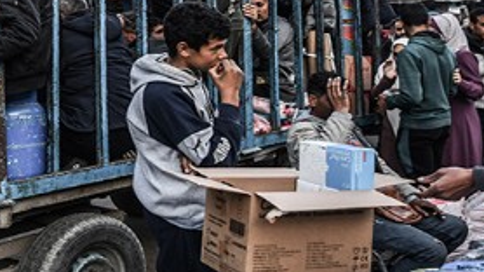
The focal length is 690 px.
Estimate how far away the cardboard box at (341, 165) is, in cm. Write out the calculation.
Edge pixels: (298, 164), (375, 165)
Physical size ≈ 26.9 cm
Size in the image = √((375 − 298)² + (165 − 164)²) = 77 px
Distance from the camera = focal length × physical size / size in the image = 690 × 26.9 / 77 = 241.1 cm
